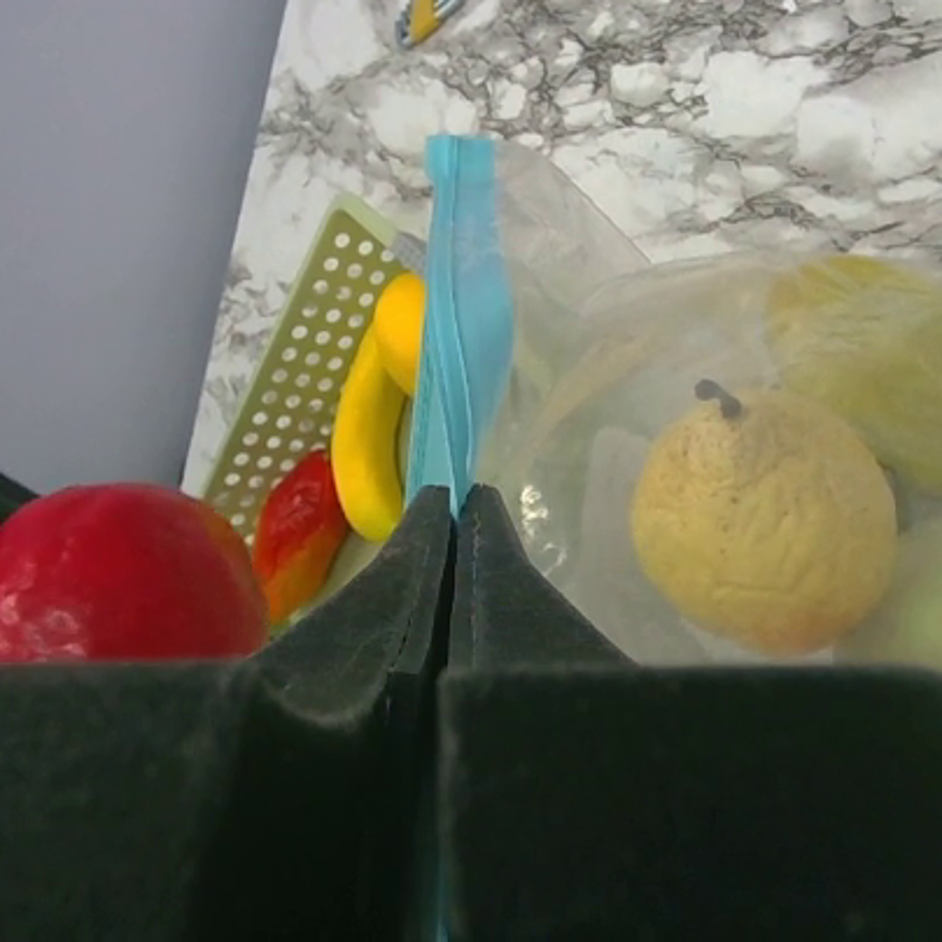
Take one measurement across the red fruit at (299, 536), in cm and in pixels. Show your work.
Physical span ≈ 4.9 cm
Edges: (260, 518), (334, 553)
Span in pixels = √((334 - 260)² + (553 - 518)²) = 82 px
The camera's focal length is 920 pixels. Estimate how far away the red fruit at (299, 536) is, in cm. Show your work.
Depth = focal length · physical span / span in pixels = 920 · 4.9 / 82 = 55.0 cm
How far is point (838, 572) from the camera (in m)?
0.223
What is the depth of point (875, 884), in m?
0.031
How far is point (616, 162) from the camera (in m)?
0.465
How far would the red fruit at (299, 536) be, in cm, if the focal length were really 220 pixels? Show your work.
Depth = focal length · physical span / span in pixels = 220 · 4.9 / 82 = 13.1 cm
